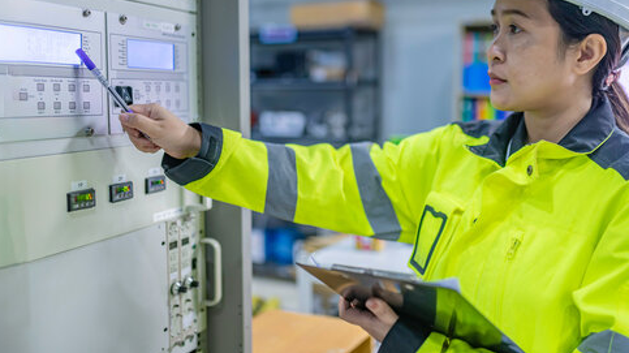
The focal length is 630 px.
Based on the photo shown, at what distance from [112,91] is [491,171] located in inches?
28.6

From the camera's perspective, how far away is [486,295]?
1.10 m

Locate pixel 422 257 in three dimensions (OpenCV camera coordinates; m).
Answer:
(0.21, 0.16, 1.25)

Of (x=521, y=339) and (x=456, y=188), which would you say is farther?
(x=456, y=188)

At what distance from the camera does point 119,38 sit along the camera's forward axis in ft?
3.91

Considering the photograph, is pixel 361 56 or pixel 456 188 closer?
pixel 456 188

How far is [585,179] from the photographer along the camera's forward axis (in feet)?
3.53

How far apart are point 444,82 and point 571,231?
408cm

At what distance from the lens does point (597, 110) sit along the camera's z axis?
1.15 meters

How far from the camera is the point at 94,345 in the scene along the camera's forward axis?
1.20 metres

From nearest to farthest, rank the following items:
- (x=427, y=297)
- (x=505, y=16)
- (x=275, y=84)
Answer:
(x=427, y=297)
(x=505, y=16)
(x=275, y=84)

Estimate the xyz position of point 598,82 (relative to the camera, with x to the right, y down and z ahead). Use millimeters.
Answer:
(515, -171, 1160)

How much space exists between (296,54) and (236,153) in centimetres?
384

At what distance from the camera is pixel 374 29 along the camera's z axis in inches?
188

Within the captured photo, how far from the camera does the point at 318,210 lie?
1.36m

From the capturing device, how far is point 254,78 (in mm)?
5001

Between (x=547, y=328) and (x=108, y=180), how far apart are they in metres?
0.82

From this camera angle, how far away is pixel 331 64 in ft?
16.0

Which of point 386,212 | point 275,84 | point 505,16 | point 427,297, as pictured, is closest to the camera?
point 427,297

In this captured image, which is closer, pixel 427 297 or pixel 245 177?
pixel 427 297

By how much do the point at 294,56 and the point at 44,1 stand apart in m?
4.01

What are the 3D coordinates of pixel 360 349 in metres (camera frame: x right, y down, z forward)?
(0.13, 0.51, 1.89)

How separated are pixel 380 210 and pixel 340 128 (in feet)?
11.6
